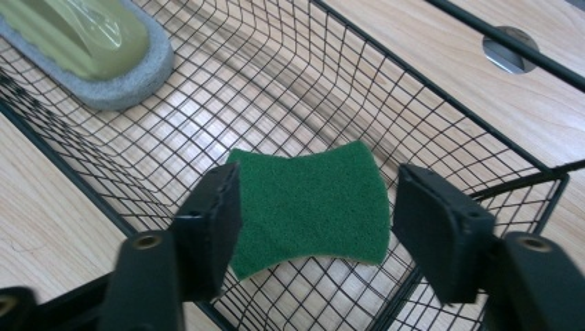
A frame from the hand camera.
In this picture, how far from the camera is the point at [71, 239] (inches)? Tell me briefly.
The camera sees the point at [71, 239] at a depth of 7.5 in.
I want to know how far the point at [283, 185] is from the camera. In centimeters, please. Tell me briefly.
Looking through the camera, the point at [283, 185] is about 17.7 cm away.
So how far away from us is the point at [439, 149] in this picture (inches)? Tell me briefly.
The point at [439, 149] is at a depth of 8.6 in.
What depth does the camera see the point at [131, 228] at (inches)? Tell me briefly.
The range from the camera to the point at [131, 228] is 4.6 in.
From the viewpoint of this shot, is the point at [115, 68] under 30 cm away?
Yep
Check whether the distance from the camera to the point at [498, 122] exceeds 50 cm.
Nope
